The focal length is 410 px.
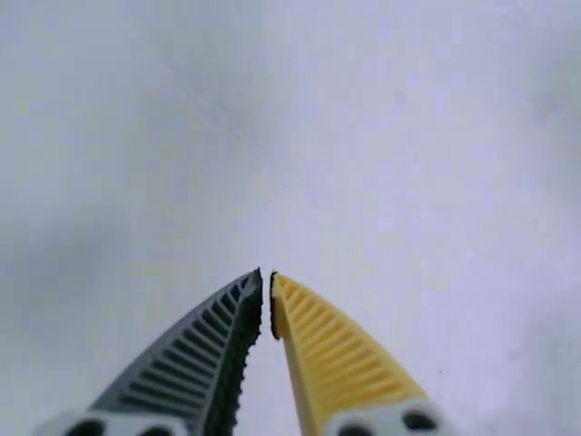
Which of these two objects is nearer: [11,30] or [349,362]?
[349,362]

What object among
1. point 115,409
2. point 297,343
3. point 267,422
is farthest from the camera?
point 267,422

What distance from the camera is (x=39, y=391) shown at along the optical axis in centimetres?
21.1

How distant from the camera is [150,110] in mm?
246

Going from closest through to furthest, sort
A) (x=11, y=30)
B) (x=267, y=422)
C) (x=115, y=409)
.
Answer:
(x=115, y=409) → (x=267, y=422) → (x=11, y=30)

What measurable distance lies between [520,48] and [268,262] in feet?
0.674

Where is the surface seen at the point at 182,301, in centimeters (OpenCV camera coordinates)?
(-6.0, 4.4, 22.2)

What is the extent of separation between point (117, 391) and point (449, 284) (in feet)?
0.611

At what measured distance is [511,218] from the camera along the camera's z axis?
233 millimetres

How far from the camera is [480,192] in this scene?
236 millimetres

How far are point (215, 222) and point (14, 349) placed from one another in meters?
0.124

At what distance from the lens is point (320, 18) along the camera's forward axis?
260mm

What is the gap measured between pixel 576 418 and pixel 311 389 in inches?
7.85

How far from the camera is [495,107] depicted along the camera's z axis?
24.7cm

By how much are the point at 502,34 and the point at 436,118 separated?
0.241 ft

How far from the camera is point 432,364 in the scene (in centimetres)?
21.6

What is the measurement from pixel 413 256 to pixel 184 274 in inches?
5.00

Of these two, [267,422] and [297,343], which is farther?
[267,422]

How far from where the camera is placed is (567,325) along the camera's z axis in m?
0.221

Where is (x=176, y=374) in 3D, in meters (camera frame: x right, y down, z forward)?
(-0.025, 0.034, 0.090)

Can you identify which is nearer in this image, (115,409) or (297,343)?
(115,409)

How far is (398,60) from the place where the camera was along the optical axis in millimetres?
254

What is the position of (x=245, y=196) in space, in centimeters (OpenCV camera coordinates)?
(-2.7, -1.3, 23.5)
